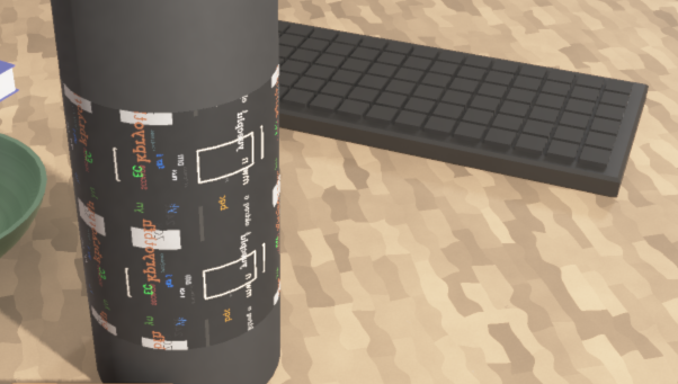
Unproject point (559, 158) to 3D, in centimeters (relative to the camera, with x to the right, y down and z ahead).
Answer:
(13.0, -2.0, 64.6)

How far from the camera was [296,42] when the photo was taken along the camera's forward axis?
2.516ft

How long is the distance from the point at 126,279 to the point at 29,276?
14.1 centimetres

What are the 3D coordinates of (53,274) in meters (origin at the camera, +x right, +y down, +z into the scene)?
(-0.150, 0.043, 0.564)

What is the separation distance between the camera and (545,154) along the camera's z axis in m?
0.65

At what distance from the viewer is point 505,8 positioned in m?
0.87

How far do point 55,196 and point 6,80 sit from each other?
0.14 metres

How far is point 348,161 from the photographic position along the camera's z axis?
0.67 meters

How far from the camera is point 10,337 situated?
52.2 cm

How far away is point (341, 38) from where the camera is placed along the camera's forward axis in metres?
0.77

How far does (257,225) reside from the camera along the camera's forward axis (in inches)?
17.56

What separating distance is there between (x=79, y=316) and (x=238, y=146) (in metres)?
0.17

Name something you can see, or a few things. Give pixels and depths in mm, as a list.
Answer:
- keyboard (460, 107): 691 mm

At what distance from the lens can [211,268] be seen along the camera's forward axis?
440 millimetres
